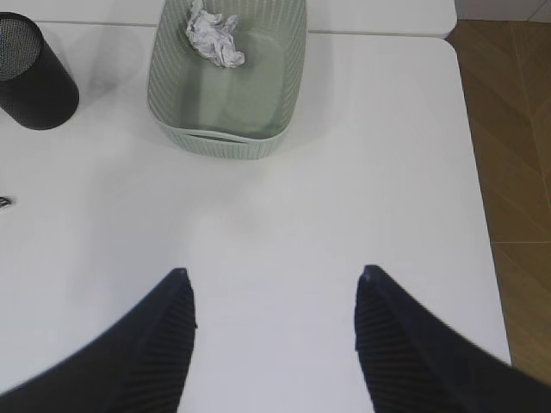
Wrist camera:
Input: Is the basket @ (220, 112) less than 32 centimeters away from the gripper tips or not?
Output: no
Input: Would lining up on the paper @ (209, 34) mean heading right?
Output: no
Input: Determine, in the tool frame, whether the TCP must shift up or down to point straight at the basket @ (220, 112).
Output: down
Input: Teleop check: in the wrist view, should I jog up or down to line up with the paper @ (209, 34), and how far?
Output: up 3.4 centimeters
